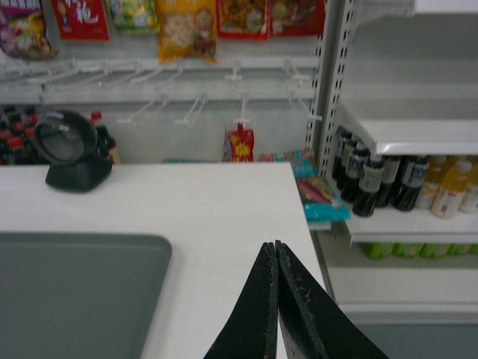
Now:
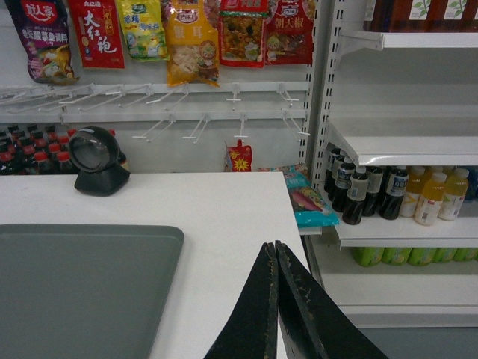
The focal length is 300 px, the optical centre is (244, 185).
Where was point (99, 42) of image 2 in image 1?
[78, 9]
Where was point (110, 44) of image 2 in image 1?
[91, 12]
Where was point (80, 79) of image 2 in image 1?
[59, 53]
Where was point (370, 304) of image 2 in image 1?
[380, 301]
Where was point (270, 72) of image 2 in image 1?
[275, 45]
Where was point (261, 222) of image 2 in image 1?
[266, 228]
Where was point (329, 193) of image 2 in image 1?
[338, 181]
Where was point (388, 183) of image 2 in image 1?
[404, 172]
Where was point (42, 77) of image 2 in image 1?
[15, 51]
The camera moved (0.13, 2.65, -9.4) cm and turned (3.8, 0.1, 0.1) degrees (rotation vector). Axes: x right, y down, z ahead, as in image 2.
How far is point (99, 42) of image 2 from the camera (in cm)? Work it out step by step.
In image 1: (78, 9)
Lens distortion: small
With the camera's turn undone = (78, 9) rotated by (-3.8, -0.1, -0.1) degrees = (83, 35)
Disparity in x = 83 - 99 = -16 px
Pixels from centre = 83 - 244 = -161 px
Depth = (focal length * move right - pixels from centre * move ahead) / disparity = (300 * 0.13 - (-161) * (-9.4)) / (-16) = (39 - 1513.4) / (-16) = -1474.4 / (-16) = 92.2 cm
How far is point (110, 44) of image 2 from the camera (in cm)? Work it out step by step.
In image 1: (91, 12)
Lens distortion: small
With the camera's turn undone = (91, 12) rotated by (-3.8, -0.1, -0.1) degrees = (95, 38)
Disparity in x = 95 - 110 = -15 px
Pixels from centre = 95 - 244 = -149 px
Depth = (focal length * move right - pixels from centre * move ahead) / disparity = (300 * 0.13 - (-149) * (-9.4)) / (-15) = (39 - 1400.6) / (-15) = -1361.6 / (-15) = 90.8 cm
